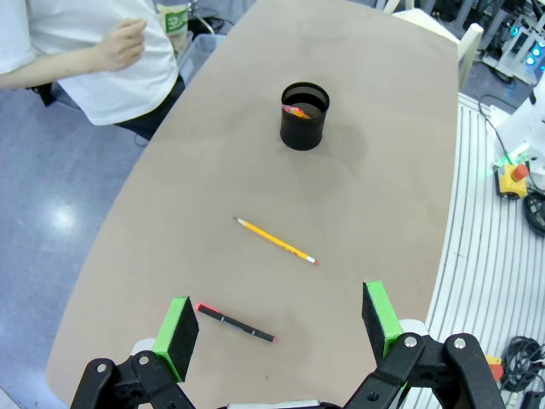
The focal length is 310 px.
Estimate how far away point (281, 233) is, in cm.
51.9
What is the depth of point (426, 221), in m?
0.525
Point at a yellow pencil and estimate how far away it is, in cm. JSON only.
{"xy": [244, 223], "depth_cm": 52.1}
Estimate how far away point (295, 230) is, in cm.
52.1
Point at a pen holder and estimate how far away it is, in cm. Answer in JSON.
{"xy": [300, 132], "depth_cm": 52.4}
